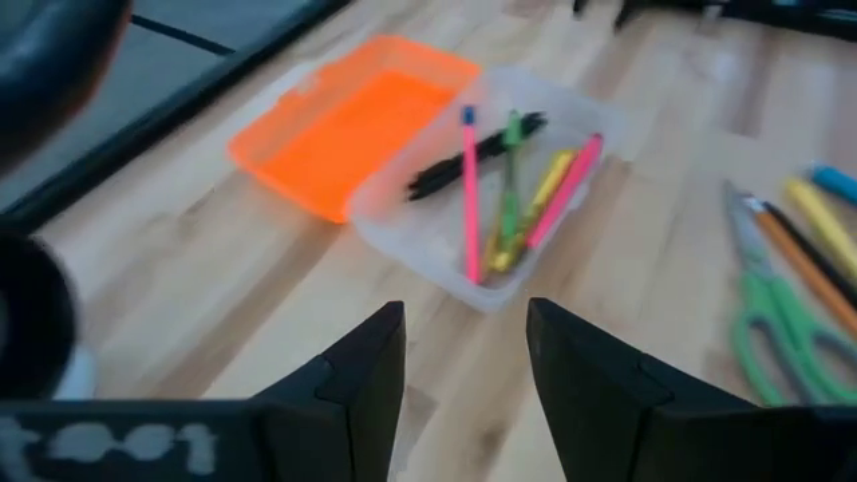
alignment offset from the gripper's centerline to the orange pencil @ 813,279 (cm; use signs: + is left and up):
[-25.3, -6.7]
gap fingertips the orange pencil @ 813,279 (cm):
31.4
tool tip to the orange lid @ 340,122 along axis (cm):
33.3
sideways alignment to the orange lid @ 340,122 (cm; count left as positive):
+9.8
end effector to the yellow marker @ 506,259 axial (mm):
189
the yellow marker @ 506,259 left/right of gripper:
right
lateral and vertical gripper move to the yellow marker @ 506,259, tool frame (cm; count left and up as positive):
[-4.2, -5.8]
